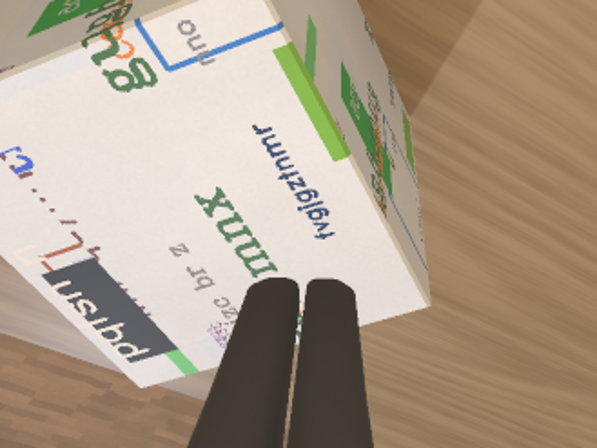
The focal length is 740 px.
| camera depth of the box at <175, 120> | 136 millimetres. |
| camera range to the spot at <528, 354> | 300 millimetres. |
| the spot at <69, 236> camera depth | 157 millimetres. |
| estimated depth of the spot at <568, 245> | 257 millimetres. |
